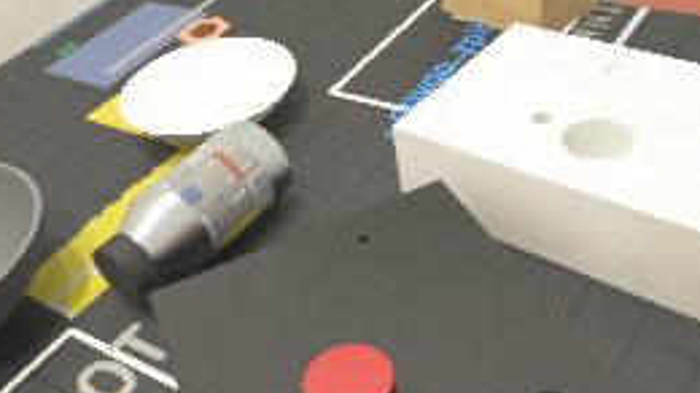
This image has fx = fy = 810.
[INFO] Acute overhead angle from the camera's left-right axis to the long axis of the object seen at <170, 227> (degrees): 53
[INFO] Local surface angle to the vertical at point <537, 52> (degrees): 90
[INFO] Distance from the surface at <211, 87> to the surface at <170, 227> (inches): 7
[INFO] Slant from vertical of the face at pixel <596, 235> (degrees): 0
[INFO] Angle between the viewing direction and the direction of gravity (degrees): 52
